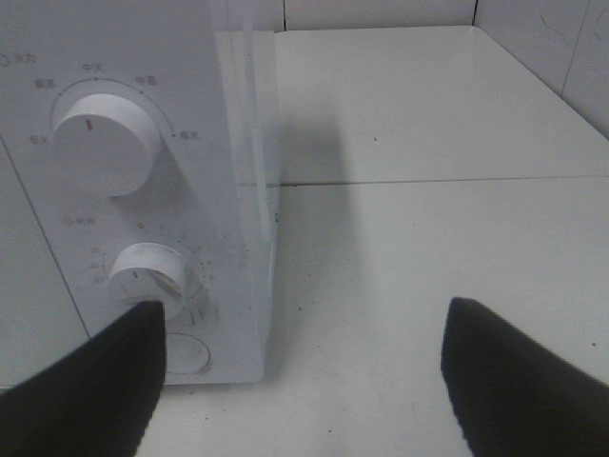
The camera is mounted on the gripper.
1. The point at (19, 79) — depth?
(A) 74.8 centimeters
(B) 18.0 centimeters
(C) 152.2 centimeters
(D) 36.7 centimeters
B
2. Need depth of the point at (556, 55) from the camera.
(A) 69.1 centimeters
(B) 49.1 centimeters
A
3. So how much further back is the point at (314, 375) than the point at (116, 171), then?
(A) 6.5 centimeters
(B) 9.1 centimeters
(C) 18.2 centimeters
(D) 12.9 centimeters
D
4. What is the depth value of the point at (432, 166)?
(A) 53.6 centimeters
(B) 14.7 centimeters
(C) 28.0 centimeters
(D) 7.7 centimeters
A
5. How far off is the point at (49, 36) from whoever took this picture?
(A) 35.9 centimeters
(B) 17.2 centimeters
B
6. Estimate depth: the point at (245, 87).
(A) 77.2 centimeters
(B) 23.2 centimeters
(C) 42.4 centimeters
B
